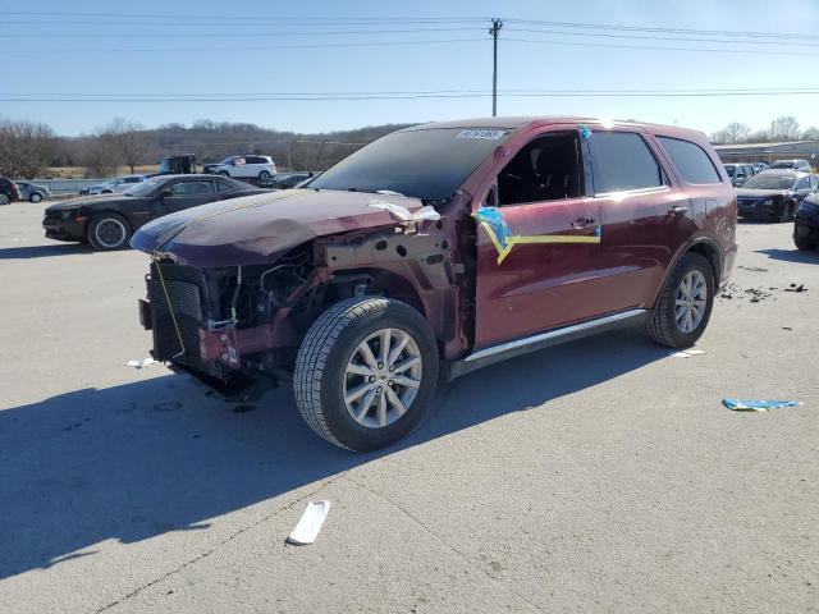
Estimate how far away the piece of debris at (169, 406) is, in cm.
443.4
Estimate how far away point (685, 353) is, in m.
5.684
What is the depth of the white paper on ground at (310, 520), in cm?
299.2
